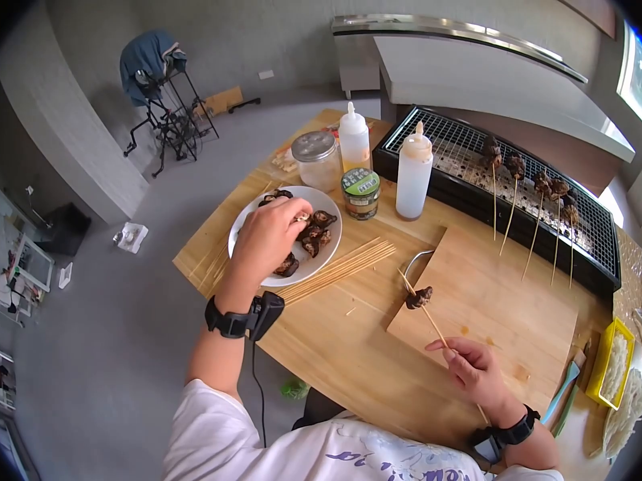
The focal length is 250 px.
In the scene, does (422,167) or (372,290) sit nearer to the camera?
(422,167)

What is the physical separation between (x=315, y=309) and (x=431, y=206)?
0.284m

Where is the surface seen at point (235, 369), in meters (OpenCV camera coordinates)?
(-0.117, 0.175, 0.288)

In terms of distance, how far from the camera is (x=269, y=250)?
0.838 feet

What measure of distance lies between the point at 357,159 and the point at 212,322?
32.9 centimetres

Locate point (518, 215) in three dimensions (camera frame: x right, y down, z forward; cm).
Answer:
(34.6, -4.7, 32.9)

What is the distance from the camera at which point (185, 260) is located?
1.483 feet

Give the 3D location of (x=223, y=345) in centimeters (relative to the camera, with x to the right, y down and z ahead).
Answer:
(-11.6, 12.3, 25.7)

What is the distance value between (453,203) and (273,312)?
0.373 m

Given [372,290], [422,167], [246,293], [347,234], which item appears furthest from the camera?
[347,234]

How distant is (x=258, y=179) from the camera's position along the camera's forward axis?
0.539 meters

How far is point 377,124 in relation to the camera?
591 mm

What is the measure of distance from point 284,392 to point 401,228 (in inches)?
27.31

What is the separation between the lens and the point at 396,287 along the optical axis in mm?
356

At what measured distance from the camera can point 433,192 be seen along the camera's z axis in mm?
450

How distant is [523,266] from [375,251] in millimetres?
267

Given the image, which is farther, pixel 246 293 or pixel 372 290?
pixel 372 290

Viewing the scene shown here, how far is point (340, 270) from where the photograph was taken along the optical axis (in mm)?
389

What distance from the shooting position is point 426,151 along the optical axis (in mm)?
293

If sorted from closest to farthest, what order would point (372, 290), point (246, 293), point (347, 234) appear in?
point (246, 293)
point (372, 290)
point (347, 234)

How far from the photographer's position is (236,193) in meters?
0.534

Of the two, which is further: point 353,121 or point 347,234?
point 347,234

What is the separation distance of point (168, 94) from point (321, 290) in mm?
2494
